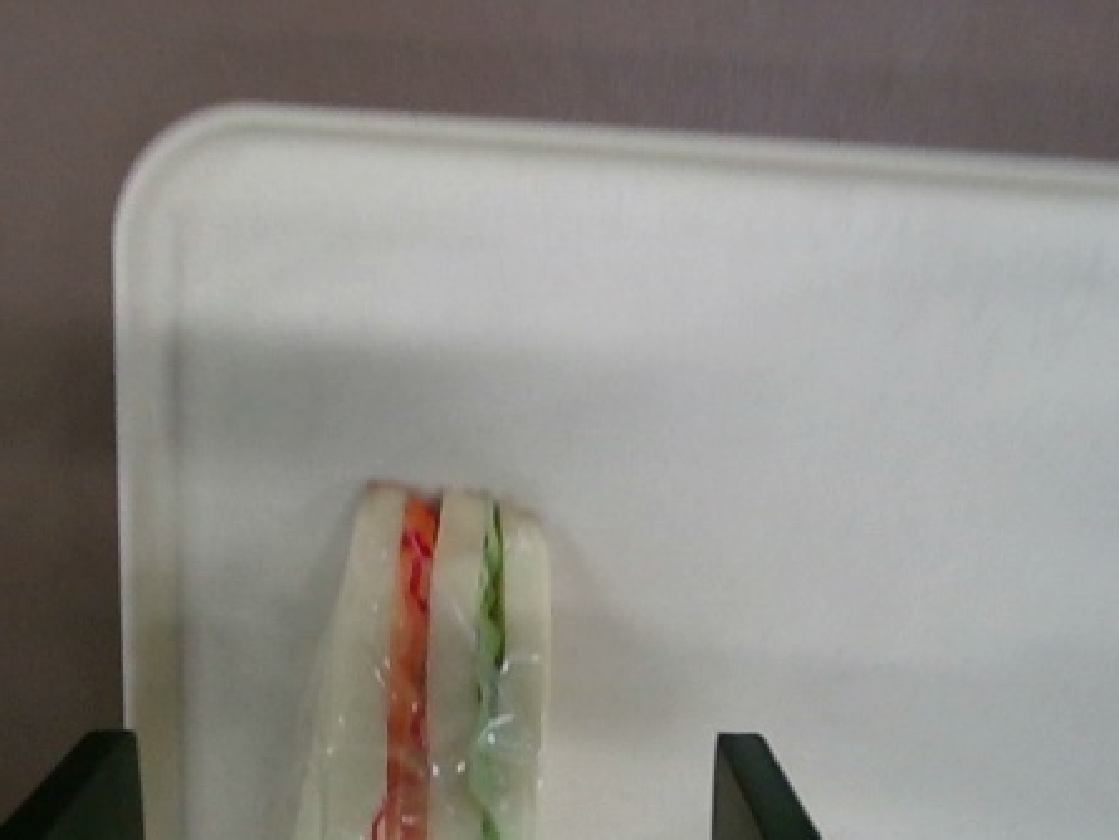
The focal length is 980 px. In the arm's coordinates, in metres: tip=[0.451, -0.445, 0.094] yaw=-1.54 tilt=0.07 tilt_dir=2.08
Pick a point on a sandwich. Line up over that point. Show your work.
Sandwich: at (426, 798)
Where the gripper would land: (470, 604)
Error right in the picture ≈ -0.010 m
Error up in the picture ≈ -0.044 m
Picture right, in the arm's axes = (cos(yaw), sin(yaw)) = (cos(-1.54), sin(-1.54)) = (0.031, -1.000)
Picture up, in the arm's axes = (-sin(yaw), cos(yaw)) = (1.000, 0.031)
Move = error right × picture right + error up × picture up = -0.010 × (0.031, -1.000) + (-0.044) × (1.000, 0.031) = (-0.044, 0.009) m
New position = tip + move = (0.451, -0.445) + (-0.044, 0.009) = (0.407, -0.436) m
Distance to move = √((-0.044)² + 0.009²) = 0.045 m
Lined up already (within 0.02 m)? 0.045 ≥ 0.02, so no
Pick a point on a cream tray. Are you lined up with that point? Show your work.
Cream tray: at (828, 393)
Where the gripper would land: (470, 604)
Error right in the picture ≈ 0.086 m
Error up in the picture ≈ 0.045 m
Picture right, in the arm's axes = (cos(yaw), sin(yaw)) = (cos(-1.54), sin(-1.54)) = (0.031, -1.000)
Picture up, in the arm's axes = (-sin(yaw), cos(yaw)) = (1.000, 0.031)
Move = error right × picture right + error up × picture up = 0.086 × (0.031, -1.000) + 0.045 × (1.000, 0.031) = (0.048, -0.085) m
New position = tip + move = (0.451, -0.445) + (0.048, -0.085) = (0.499, -0.530) m
Distance to move = √(0.048² + (-0.085)²) = 0.098 m
Lined up (within 0.02 m)? 0.098 ≥ 0.02, so no
